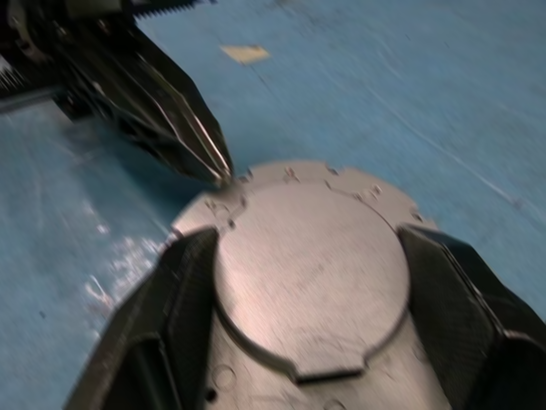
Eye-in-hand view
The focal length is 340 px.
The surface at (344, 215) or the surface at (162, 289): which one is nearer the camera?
Measured from the camera, the closer of the surface at (344, 215) and the surface at (162, 289) is the surface at (162, 289).
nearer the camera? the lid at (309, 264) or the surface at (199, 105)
Between the surface at (199, 105) and the lid at (309, 264), the nearer to the camera turns out to be the lid at (309, 264).
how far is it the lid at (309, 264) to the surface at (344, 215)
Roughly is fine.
The lid at (309, 264) and the surface at (344, 215) sit about 21 millimeters from each other.
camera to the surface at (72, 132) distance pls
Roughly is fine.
The camera sees the surface at (72, 132) at a depth of 186 millimeters.
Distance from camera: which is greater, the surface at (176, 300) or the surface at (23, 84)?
Seen from the camera, of the surface at (176, 300) and the surface at (23, 84) the further one is the surface at (23, 84).
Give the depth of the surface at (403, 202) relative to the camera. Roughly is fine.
Looking through the camera, the surface at (403, 202) is about 114 millimeters away.
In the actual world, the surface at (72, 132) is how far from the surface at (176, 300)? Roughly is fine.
Measured point to point, the surface at (72, 132) and the surface at (176, 300) are 160 millimeters apart.
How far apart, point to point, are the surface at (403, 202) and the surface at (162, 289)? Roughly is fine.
The vector from the surface at (403, 202) to the surface at (162, 289) has a length of 83 millimeters.
